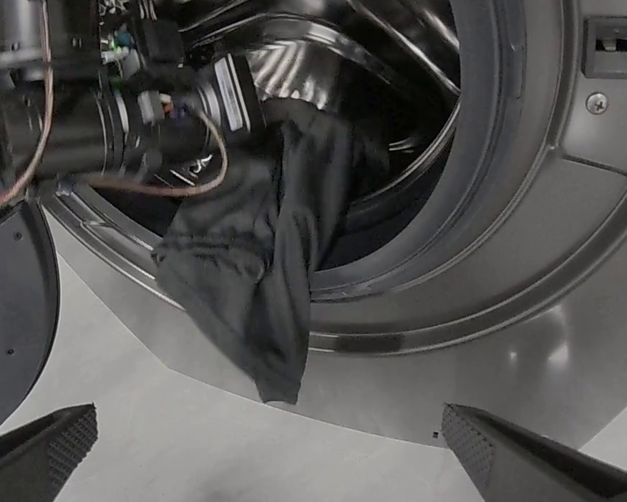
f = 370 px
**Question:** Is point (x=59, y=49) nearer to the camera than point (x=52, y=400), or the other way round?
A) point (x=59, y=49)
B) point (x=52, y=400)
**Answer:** A

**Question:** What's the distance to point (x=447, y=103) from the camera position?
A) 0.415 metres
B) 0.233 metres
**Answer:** A

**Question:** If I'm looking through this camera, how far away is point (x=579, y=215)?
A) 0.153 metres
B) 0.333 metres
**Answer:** A

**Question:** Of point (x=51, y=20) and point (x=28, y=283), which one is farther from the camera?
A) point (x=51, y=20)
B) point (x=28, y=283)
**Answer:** B

